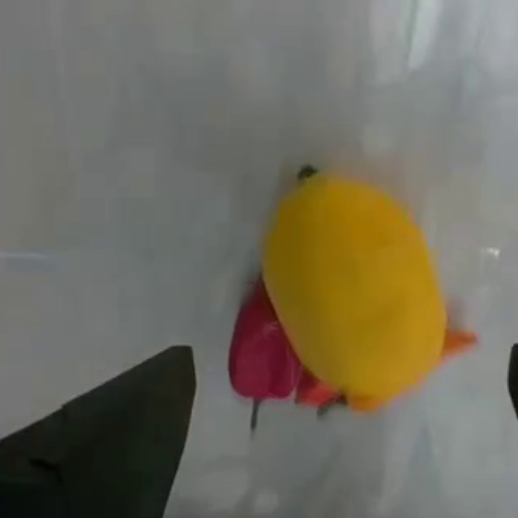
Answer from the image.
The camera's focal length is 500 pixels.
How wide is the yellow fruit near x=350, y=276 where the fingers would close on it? 1.6 in.
